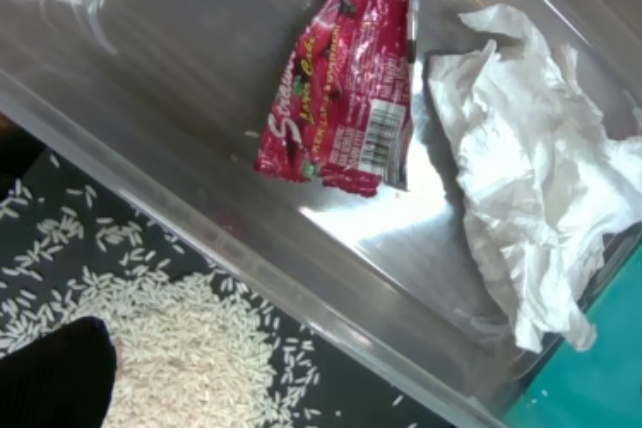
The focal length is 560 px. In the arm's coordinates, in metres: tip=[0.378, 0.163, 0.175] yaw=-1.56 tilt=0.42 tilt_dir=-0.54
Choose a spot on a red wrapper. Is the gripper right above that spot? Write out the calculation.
Red wrapper: pixel (336, 136)
Spot straight below the gripper: (299, 184)
Offset right in the picture ≈ 0.015 m
Offset up in the picture ≈ 0.025 m
Picture right, in the arm's axes = (cos(yaw), sin(yaw)) = (cos(-1.56), sin(-1.56)) = (0.011, -1.000)
Picture up, in the arm's axes = (-sin(yaw), cos(yaw)) = (1.000, 0.011)
Move = offset right × picture right + offset up × picture up = 0.015 × (0.011, -1.000) + 0.025 × (1.000, 0.011) = (0.025, -0.015) m
Target = tip + move = (0.378, 0.163) + (0.025, -0.015) = (0.403, 0.148) m
Distance to move = √(0.025² + (-0.015)²) = 0.029 m
Lined up (within 0.02 m)? 0.029 ≥ 0.02, so no
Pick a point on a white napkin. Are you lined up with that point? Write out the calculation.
White napkin: pixel (564, 185)
Spot straight below the gripper: (299, 184)
Offset right in the picture ≈ 0.117 m
Offset up in the picture ≈ 0.004 m
Picture right, in the arm's axes = (cos(yaw), sin(yaw)) = (cos(-1.56), sin(-1.56)) = (0.011, -1.000)
Picture up, in the arm's axes = (-sin(yaw), cos(yaw)) = (1.000, 0.011)
Move = offset right × picture right + offset up × picture up = 0.117 × (0.011, -1.000) + 0.004 × (1.000, 0.011) = (0.005, -0.117) m
Target = tip + move = (0.378, 0.163) + (0.005, -0.117) = (0.383, 0.046) m
Distance to move = √(0.005² + (-0.117)²) = 0.117 m
Lined up (within 0.02 m)? 0.117 ≥ 0.02, so no
